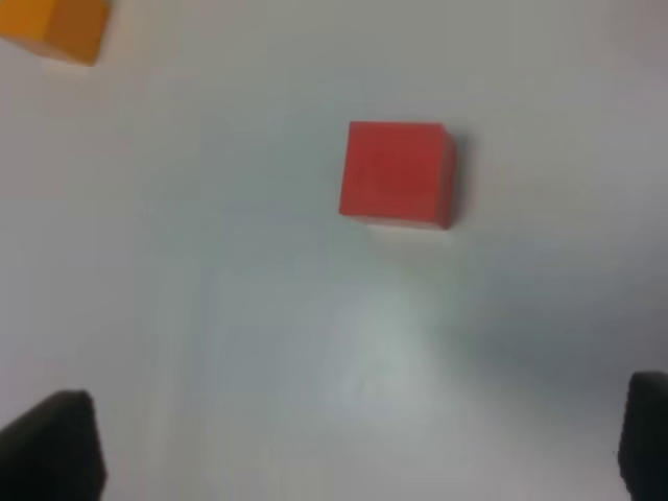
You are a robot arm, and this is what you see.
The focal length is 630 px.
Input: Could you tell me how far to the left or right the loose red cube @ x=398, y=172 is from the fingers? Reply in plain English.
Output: Probably 0.023 metres to the right.
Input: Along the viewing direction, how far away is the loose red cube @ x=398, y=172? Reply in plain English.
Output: Looks like 0.259 metres.
